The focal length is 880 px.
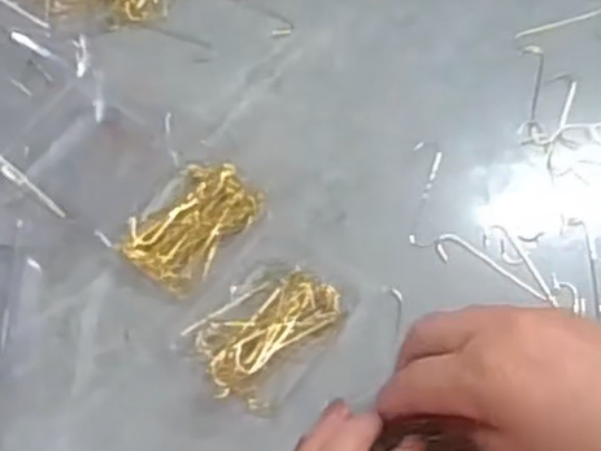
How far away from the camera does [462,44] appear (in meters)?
0.504

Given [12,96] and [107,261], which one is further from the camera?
[12,96]

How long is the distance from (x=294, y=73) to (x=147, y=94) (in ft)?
0.270

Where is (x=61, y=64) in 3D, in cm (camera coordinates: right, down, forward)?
(-13.4, -9.0, 49.5)

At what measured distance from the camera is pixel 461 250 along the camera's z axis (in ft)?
1.447

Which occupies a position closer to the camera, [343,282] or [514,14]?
[343,282]

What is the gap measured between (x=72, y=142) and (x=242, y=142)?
91mm

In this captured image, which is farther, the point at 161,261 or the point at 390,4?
the point at 390,4

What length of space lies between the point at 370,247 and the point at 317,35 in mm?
139

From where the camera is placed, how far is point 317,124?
47.7cm

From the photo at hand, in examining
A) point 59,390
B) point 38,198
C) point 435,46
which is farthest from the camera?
point 435,46

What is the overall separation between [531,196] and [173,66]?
0.208 m

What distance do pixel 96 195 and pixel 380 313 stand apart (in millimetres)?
158

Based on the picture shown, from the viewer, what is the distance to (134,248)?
42.8 centimetres

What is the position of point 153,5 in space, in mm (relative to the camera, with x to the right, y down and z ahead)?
(-85, -128, 514)

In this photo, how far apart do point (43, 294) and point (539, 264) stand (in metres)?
0.245

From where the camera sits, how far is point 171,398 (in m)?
0.409

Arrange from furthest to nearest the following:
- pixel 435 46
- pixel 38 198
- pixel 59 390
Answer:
pixel 435 46 > pixel 38 198 > pixel 59 390

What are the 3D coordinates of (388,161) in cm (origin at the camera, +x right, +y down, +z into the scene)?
(4.6, -3.3, 46.6)

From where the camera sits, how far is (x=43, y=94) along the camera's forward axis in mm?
489

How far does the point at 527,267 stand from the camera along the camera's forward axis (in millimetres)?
436

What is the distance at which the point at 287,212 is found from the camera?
450mm

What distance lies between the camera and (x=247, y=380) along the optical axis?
0.404 meters
